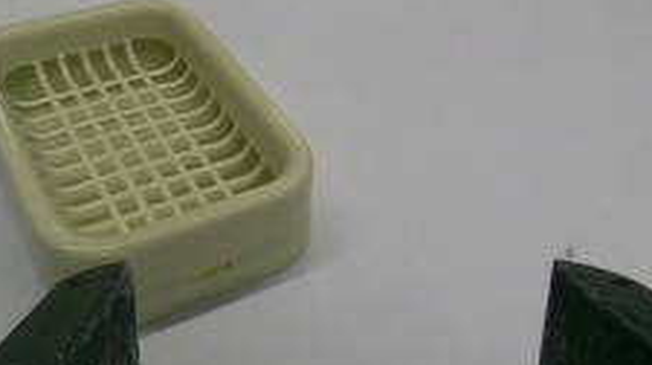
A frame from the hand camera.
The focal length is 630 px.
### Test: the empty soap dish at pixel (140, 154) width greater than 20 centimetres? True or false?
false

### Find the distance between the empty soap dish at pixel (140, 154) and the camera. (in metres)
The camera is 0.210 metres from the empty soap dish at pixel (140, 154).

